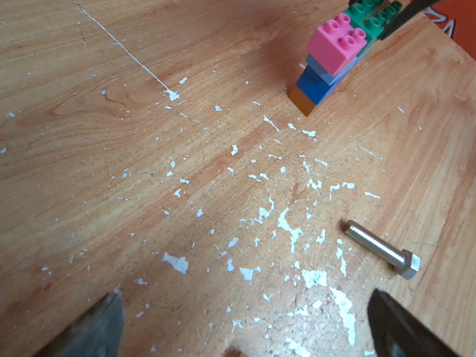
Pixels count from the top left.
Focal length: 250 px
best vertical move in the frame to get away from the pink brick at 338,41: down
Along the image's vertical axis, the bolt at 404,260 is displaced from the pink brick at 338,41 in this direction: down.
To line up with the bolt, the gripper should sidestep right.
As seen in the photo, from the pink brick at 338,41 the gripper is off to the left.
